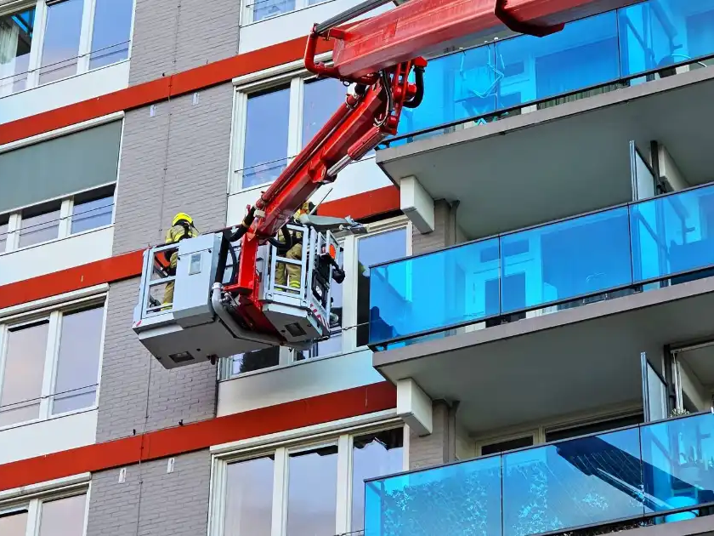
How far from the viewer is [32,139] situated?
3090 cm

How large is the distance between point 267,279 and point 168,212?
3.49 meters

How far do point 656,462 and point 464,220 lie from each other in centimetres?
595

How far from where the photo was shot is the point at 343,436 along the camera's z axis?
2580cm

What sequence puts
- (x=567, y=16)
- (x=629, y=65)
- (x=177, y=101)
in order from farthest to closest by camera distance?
(x=177, y=101) → (x=629, y=65) → (x=567, y=16)

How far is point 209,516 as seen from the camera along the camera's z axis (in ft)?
85.1

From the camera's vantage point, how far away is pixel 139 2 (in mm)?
31129

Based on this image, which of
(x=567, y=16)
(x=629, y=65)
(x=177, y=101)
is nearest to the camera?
(x=567, y=16)

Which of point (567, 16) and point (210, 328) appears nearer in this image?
point (567, 16)

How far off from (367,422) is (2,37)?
10919mm

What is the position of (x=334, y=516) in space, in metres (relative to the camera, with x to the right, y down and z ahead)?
(-0.28, 3.11, 25.30)

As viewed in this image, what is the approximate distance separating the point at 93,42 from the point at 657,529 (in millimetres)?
13928

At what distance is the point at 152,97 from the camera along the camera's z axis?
98.0ft

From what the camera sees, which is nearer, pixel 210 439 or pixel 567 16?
pixel 567 16

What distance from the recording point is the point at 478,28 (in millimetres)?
22186

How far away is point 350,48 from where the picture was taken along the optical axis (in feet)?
80.1

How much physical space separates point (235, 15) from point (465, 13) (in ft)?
26.8

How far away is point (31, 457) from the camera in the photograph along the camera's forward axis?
2776 centimetres

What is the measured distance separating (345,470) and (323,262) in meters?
2.70

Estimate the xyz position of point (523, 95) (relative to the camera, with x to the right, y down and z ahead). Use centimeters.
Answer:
(212, -220, 2573)

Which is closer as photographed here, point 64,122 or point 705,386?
point 705,386

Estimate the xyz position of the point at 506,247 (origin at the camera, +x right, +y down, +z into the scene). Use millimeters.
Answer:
(1821, -254, 24623)

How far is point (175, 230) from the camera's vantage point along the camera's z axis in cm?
2711
